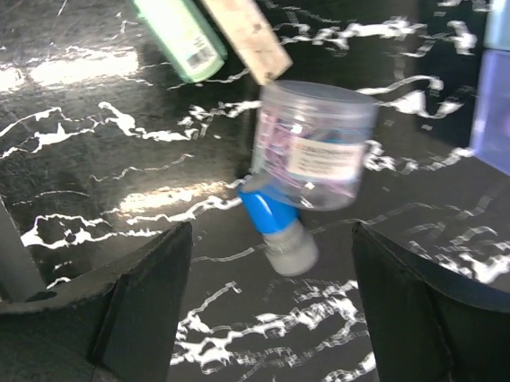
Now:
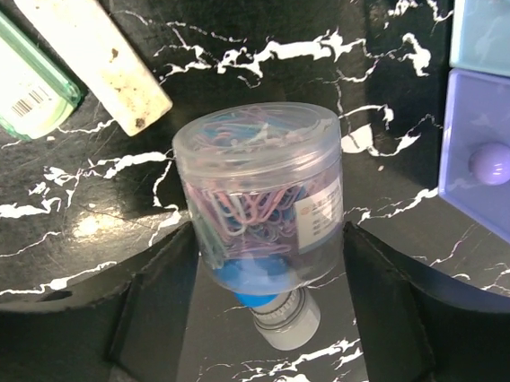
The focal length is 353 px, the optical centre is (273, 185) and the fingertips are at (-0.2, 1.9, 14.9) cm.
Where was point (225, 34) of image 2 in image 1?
[325, 16]
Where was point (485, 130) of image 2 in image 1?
out of view
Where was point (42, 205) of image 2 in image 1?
[185, 134]
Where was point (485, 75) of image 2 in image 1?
out of view
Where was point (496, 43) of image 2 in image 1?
out of view
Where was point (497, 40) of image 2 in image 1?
out of view
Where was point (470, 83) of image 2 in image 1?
[506, 61]
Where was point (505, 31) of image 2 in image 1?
out of view
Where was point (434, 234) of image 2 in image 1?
[468, 189]
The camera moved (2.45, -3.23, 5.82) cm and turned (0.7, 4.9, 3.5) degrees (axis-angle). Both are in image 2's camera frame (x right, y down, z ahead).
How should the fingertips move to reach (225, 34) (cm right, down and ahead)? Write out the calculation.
In image 1: (325, 16)
Lens distortion: small
Corrected for the turn = (325, 16) rotated by (-0.7, -4.9, -3.5) degrees = (284, 21)
Shift in x = 284 - 225 = 59 px
Pixels from centre = 284 - 273 = 11 px
Depth = (focal length * move right - pixels from centre * move ahead) / shift = (353 * 2.45 - 11 * 5.82) / 59 = (864.85 - 64.02) / 59 = 800.83 / 59 = 13.6 cm
Right of the camera = (x - centre x) * depth / focal length = (225 - 273) * 13.6 / 353 = -1.8 cm
Down from the camera = (y - centre y) * depth / focal length = (34 - 185) * 13.6 / 353 = -5.8 cm
From the fingertips = (right, down, depth) - fingertips = (-1.8, -5.8, 13.6) - (-0.2, 1.9, 14.9) = (-1.6, -7.7, -1.3) cm
Would closing now pinch that exact spot? no
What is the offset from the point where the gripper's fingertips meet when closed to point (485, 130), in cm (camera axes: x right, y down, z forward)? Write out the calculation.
In image 1: out of view, so can't triangulate
Depth by eye ~ 16.1 cm
Right of the camera ~ 9.8 cm
Down from the camera ~ -2.6 cm
From the fingertips = (right, down, depth) - fingertips = (9.8, -2.6, 16.1) - (-0.2, 1.9, 14.9) = (10.0, -4.5, 1.2) cm
Would closing now pinch that exact spot? no
